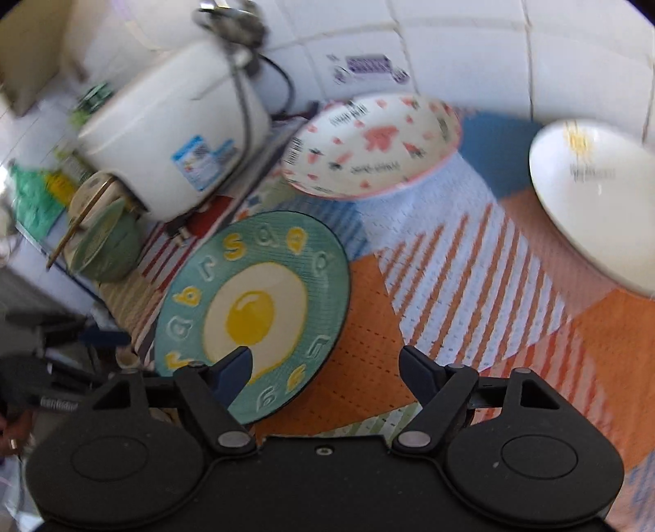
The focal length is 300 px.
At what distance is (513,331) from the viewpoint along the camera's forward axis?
0.177 m

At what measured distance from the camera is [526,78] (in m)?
0.222

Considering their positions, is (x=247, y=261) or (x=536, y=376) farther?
(x=247, y=261)

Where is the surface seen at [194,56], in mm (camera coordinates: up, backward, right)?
(283, -277, -161)

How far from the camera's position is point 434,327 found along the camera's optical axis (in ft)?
0.664

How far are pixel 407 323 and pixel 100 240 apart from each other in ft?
1.730

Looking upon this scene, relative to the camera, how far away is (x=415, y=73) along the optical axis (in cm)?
30.5

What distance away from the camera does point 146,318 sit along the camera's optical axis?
34.3 centimetres

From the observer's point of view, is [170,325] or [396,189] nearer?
[396,189]

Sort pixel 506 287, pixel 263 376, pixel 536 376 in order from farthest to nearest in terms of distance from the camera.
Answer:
pixel 263 376, pixel 506 287, pixel 536 376

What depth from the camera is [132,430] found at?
5.2 centimetres

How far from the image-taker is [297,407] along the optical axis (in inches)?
8.26

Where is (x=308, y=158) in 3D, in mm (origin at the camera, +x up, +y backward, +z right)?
(149, -347, -17)

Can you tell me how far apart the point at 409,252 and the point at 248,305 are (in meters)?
0.149

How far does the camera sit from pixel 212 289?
30.0 cm

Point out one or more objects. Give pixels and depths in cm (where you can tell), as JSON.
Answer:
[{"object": "white rice cooker", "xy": [176, 135], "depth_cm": 30.9}, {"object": "tiled wall", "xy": [450, 45], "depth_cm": 24.4}, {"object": "green mesh basket", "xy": [107, 242]}]

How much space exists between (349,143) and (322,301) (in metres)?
0.221

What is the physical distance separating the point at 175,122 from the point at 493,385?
1.280 feet
